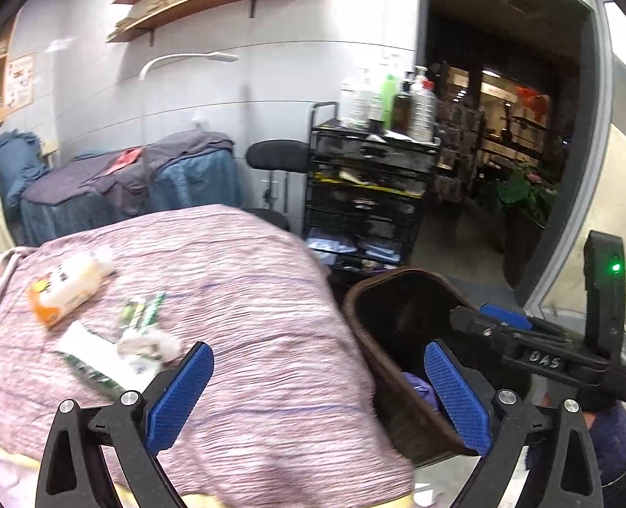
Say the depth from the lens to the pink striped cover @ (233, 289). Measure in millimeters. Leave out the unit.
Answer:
274
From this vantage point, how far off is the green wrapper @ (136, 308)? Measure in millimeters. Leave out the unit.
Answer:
259
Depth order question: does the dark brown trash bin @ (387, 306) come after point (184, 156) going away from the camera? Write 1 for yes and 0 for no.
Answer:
0
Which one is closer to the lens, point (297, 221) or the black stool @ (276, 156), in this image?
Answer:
black stool @ (276, 156)
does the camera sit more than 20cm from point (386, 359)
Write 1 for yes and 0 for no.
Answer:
1
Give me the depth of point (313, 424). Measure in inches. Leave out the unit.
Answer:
6.4
